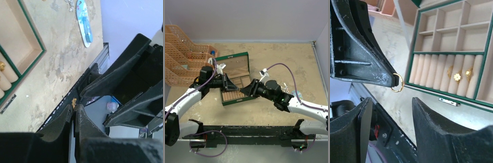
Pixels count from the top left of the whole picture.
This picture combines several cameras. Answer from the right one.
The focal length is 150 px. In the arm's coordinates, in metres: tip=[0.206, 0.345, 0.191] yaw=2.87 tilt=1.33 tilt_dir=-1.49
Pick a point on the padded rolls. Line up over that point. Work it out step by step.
Padded rolls: pixel (437, 73)
Where the gripper would land: (479, 108)
Error right in the image ~ -0.037 m
Error up in the image ~ 0.060 m
Image right, in the arm's axes = (cos(yaw), sin(yaw)) = (cos(2.87), sin(2.87)) = (-0.963, 0.268)
Image up, in the arm's axes = (-sin(yaw), cos(yaw)) = (-0.268, -0.963)
Move = error right * image right + error up * image up = -0.037 * (-0.963, 0.268) + 0.060 * (-0.268, -0.963) = (0.020, -0.068) m
Target = tip + move = (0.206, 0.345) + (0.020, -0.068) = (0.226, 0.277) m
Distance to move = sqrt(0.020**2 + (-0.068)**2) = 0.071 m
Lined up before moving (within 0.02 m)? 0.071 >= 0.02, so no
